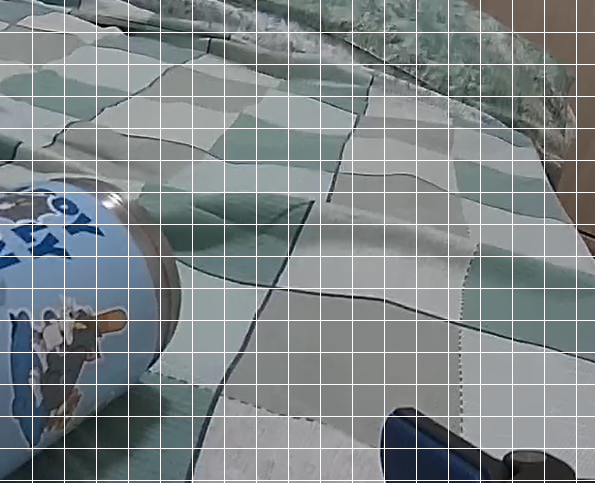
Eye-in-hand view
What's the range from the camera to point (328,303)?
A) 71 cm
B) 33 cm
B) 33 cm
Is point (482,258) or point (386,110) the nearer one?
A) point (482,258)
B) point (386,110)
A) point (482,258)
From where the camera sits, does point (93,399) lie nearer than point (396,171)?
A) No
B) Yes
B) Yes
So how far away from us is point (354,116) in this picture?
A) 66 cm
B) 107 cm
A) 66 cm
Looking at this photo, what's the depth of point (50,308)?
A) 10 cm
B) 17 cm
B) 17 cm
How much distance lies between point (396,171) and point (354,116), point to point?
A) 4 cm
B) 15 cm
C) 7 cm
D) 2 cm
B) 15 cm
